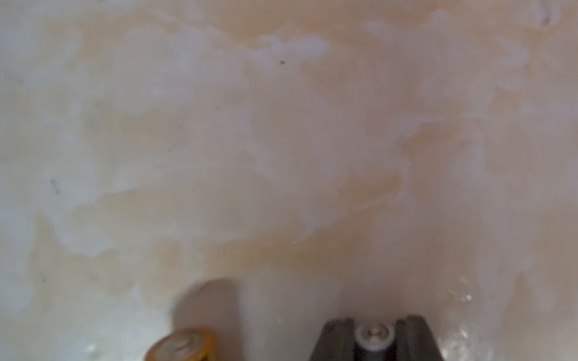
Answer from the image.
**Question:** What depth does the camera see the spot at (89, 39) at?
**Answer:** Around 94 mm

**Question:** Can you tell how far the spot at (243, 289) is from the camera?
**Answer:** Around 103 mm

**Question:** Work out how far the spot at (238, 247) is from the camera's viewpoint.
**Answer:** Around 101 mm

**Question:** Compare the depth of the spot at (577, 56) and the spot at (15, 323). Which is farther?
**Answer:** The spot at (15, 323)

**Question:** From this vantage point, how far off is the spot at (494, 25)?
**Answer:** Around 84 mm

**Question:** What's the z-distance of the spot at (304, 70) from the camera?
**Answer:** Around 91 mm

